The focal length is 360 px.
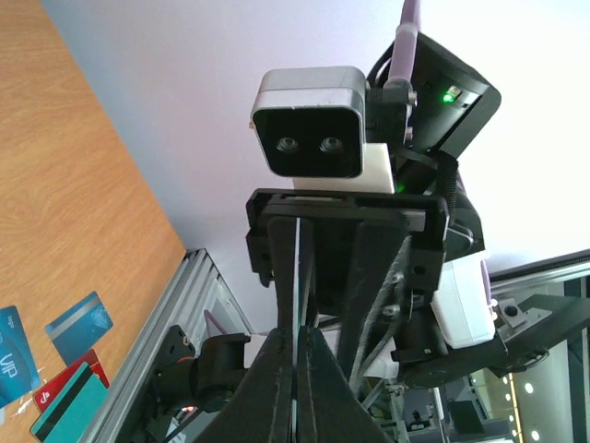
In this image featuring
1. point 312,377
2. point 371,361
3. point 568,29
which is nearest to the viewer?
point 312,377

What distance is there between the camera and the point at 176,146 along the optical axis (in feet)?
2.177

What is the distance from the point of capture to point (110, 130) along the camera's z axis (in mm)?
593

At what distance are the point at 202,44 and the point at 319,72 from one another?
52.3 cm

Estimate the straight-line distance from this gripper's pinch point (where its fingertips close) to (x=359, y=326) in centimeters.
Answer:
4.6

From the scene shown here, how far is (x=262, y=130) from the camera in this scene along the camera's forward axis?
13.9 centimetres

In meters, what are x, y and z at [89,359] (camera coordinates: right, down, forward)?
(-0.240, 0.167, 0.425)

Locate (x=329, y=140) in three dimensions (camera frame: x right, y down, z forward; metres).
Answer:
(0.014, -0.030, 0.139)

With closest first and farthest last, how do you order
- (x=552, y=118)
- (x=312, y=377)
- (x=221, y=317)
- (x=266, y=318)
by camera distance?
1. (x=312, y=377)
2. (x=552, y=118)
3. (x=221, y=317)
4. (x=266, y=318)

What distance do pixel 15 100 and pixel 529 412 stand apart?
3339 millimetres

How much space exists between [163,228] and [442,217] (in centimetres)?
58.0

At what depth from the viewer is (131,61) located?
0.595 meters

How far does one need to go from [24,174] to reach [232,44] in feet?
1.166

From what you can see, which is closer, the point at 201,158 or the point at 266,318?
the point at 201,158

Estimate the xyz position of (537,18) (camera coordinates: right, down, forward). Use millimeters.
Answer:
(365, -297, 532)

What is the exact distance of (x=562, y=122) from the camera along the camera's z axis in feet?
1.986

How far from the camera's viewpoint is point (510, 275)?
75.2 cm

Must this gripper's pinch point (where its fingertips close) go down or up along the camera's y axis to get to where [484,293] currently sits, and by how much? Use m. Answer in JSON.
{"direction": "down", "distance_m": 0.038}

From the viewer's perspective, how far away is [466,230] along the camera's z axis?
25.4 centimetres

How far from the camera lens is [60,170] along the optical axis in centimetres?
46.9

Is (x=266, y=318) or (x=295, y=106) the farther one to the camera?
(x=266, y=318)

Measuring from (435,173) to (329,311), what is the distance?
12.2cm

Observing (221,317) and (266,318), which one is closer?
(221,317)

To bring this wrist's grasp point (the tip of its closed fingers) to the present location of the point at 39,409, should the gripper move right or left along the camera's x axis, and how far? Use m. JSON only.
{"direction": "left", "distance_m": 0.251}

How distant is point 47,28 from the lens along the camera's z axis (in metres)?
0.523

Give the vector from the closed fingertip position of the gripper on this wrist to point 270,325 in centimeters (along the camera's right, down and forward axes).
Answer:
(-5.3, 22.7, 79.0)

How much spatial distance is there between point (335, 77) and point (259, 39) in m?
0.505
